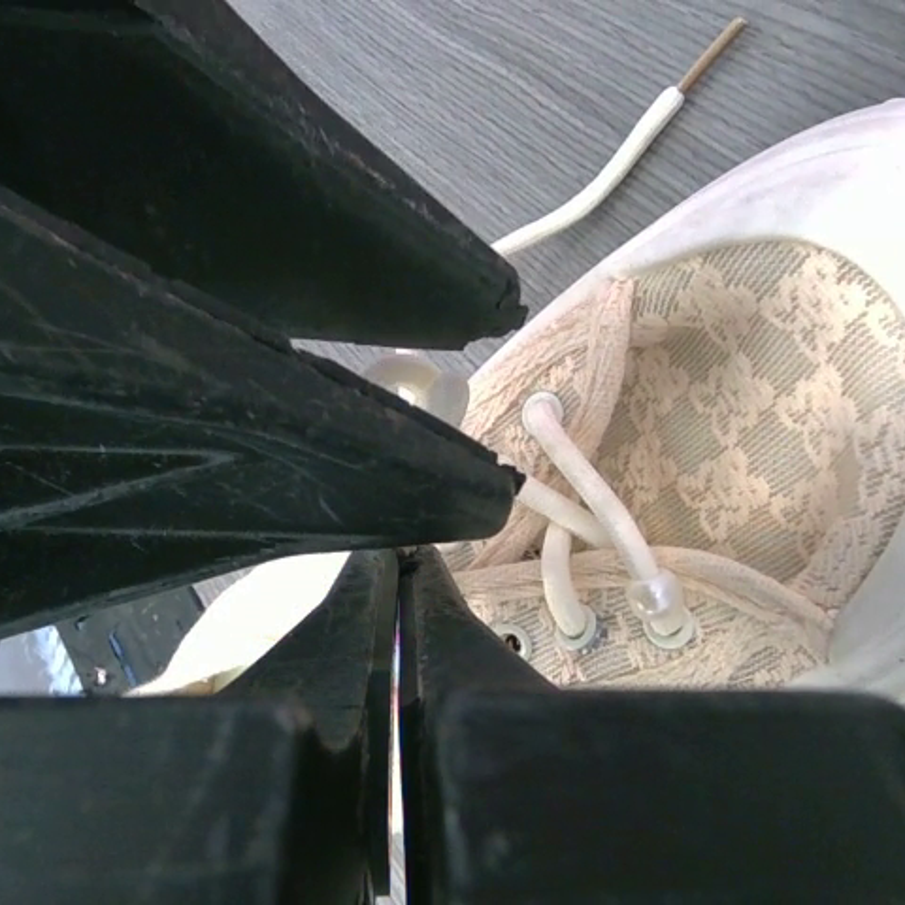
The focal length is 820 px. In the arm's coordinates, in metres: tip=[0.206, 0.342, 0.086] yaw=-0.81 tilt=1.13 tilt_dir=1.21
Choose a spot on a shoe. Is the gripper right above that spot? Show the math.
Shoe: pixel (851, 413)
Spot straight below the gripper: (399, 561)
Gap right in the picture ~ 0.070 m
Gap up in the picture ~ 0.023 m
Picture right, in the arm's axes = (cos(yaw), sin(yaw)) = (cos(-0.81), sin(-0.81)) = (0.689, -0.724)
Picture up, in the arm's axes = (-sin(yaw), cos(yaw)) = (0.724, 0.689)
Move = gap right * picture right + gap up * picture up = 0.070 * (0.689, -0.724) + 0.023 * (0.724, 0.689) = (0.065, -0.035) m
Target = tip + move = (0.206, 0.342) + (0.065, -0.035) = (0.271, 0.307) m
Length of the move = sqrt(0.065**2 + (-0.035)**2) = 0.074 m
Lined up (within 0.02 m)? 0.074 >= 0.02, so no
